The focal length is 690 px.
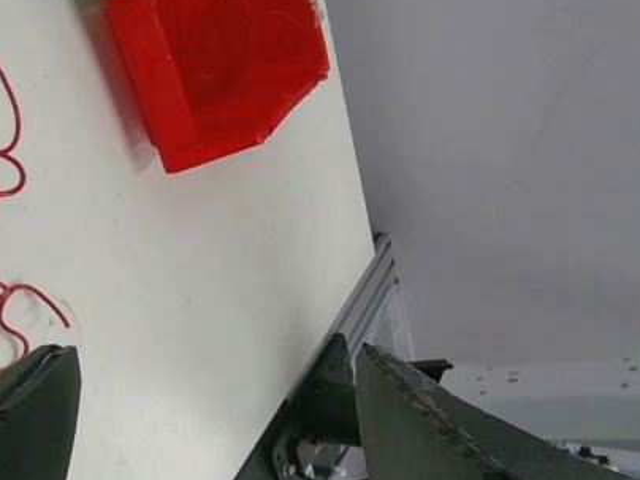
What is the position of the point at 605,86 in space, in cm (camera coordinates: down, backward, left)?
(-15.6, -75.8, -28.9)

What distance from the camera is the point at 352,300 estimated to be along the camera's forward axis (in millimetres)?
820

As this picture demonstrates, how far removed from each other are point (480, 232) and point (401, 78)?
0.712ft

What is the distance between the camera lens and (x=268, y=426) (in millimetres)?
631

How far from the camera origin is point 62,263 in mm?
396

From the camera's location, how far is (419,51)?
0.80 meters

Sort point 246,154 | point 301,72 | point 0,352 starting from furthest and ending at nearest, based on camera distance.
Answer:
point 246,154 > point 301,72 > point 0,352

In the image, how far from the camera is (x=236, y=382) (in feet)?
1.90

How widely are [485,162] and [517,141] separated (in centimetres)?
4.2

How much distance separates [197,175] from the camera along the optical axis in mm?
530

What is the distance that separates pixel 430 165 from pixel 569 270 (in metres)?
0.21

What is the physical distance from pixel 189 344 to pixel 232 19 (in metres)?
0.26

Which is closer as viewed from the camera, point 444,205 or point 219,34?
point 219,34

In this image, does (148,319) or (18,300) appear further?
(148,319)

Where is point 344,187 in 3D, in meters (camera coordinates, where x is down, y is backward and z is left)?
(-0.058, -0.795, -0.025)

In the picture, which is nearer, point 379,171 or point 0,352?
point 0,352

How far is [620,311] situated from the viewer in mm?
883

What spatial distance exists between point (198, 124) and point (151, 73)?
64mm

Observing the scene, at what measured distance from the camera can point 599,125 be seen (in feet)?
2.56

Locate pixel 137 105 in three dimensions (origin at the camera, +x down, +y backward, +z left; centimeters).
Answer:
(-9.2, -46.3, 12.6)

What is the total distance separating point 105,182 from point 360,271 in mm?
456

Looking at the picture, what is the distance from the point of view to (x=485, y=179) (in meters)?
0.85

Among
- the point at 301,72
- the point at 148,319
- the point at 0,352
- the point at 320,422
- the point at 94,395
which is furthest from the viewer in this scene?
the point at 320,422
